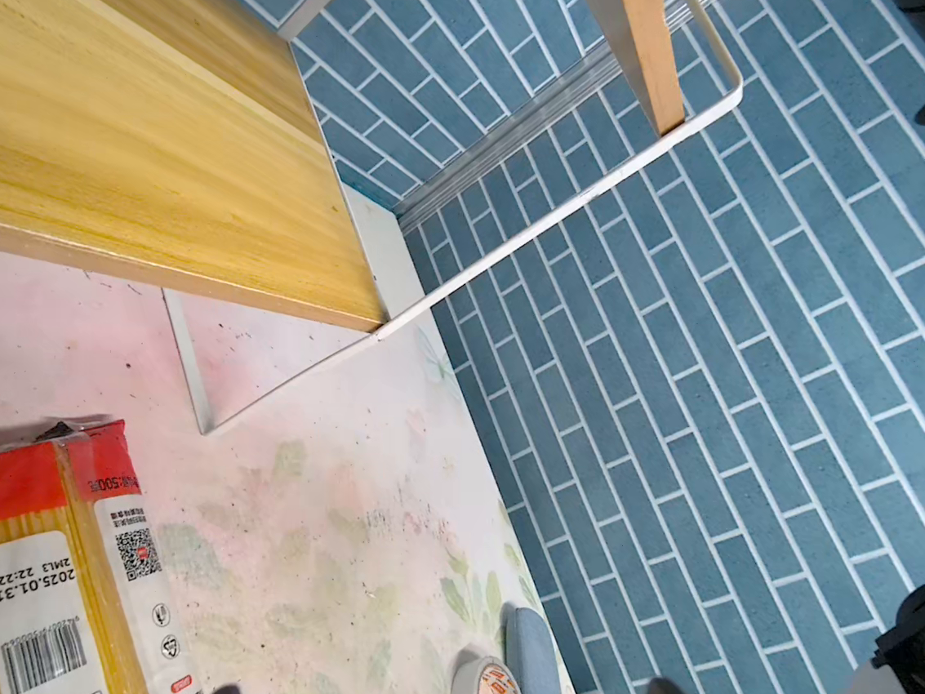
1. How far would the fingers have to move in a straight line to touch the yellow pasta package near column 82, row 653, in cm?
The gap between the jaw tips and the yellow pasta package near column 82, row 653 is about 22.1 cm.
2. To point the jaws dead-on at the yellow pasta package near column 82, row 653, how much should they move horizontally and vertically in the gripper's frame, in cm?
The alignment correction needed for the yellow pasta package near column 82, row 653 in the tool frame is 15.6 cm to the left and 12.0 cm down.
